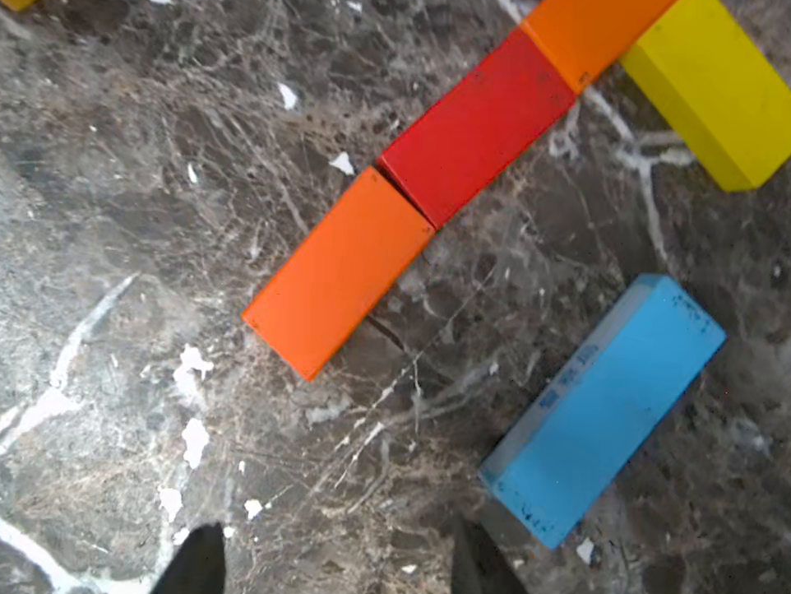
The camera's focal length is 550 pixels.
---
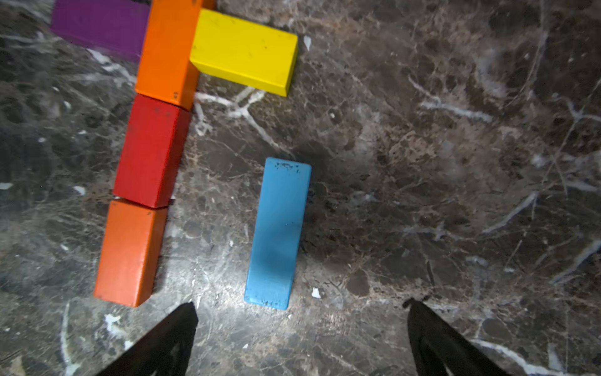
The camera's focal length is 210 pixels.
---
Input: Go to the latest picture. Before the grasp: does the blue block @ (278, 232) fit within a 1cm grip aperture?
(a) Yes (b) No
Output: (b) No
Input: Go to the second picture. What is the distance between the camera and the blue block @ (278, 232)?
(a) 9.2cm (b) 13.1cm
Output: (b) 13.1cm
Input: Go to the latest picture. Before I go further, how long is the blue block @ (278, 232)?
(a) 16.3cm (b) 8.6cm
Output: (b) 8.6cm
